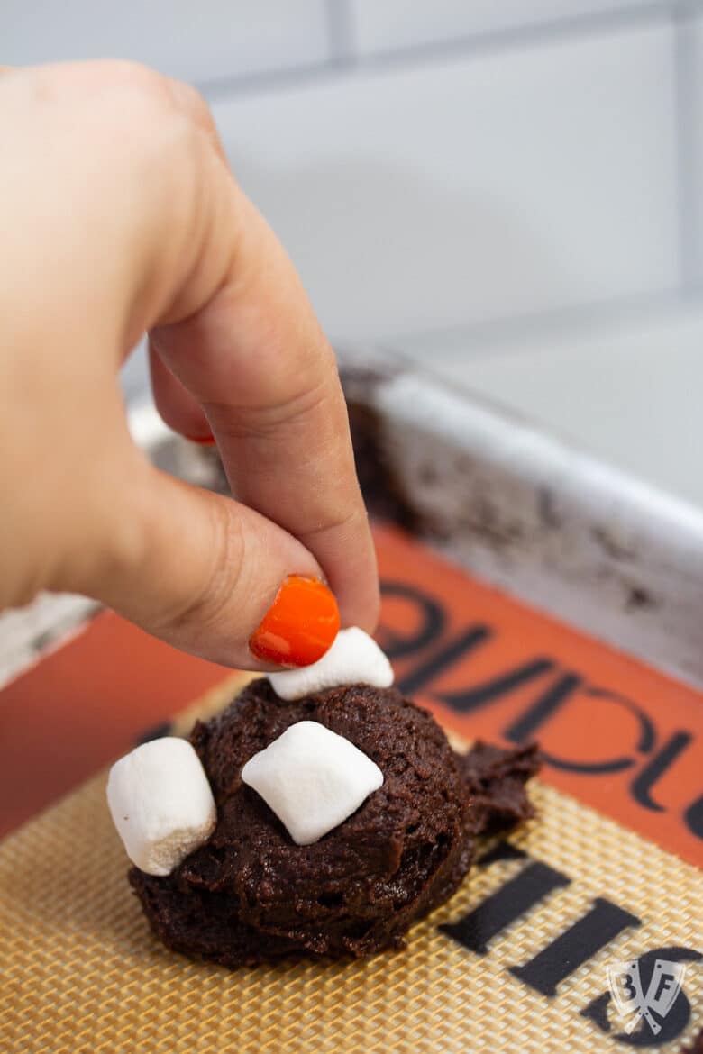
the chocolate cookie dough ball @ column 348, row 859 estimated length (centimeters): 4.6
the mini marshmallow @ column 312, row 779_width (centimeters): 1.3
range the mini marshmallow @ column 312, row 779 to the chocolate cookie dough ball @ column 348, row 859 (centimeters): 1.0
